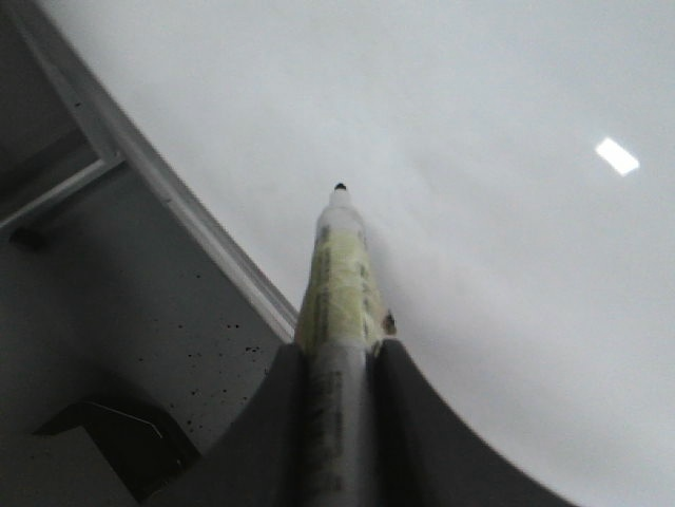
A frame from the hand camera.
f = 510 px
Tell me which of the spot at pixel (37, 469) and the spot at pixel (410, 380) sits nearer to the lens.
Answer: The spot at pixel (410, 380)
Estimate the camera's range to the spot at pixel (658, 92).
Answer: Approx. 6.7 inches
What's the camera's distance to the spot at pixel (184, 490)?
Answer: Approx. 2.5 inches
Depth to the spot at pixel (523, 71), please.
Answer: Approx. 7.6 inches
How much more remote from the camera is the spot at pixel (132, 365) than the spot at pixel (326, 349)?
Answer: Approx. 39.0 inches
